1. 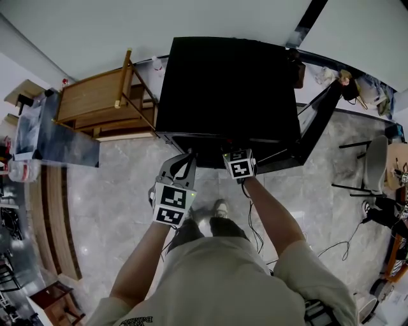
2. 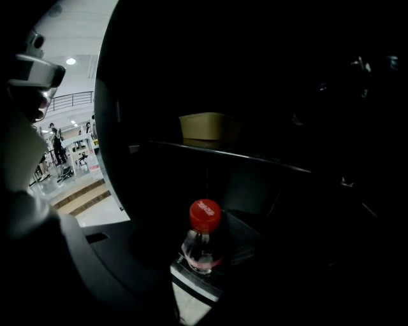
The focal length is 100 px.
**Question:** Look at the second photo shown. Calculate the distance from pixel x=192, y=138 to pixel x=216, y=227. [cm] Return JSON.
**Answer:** {"value_cm": 16.2}

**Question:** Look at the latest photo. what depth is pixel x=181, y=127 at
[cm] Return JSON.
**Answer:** {"value_cm": 20.2}

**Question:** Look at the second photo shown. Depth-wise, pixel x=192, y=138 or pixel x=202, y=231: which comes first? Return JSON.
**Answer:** {"value": "pixel x=202, y=231"}

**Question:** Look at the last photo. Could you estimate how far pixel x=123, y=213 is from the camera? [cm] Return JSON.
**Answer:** {"value_cm": 93.3}

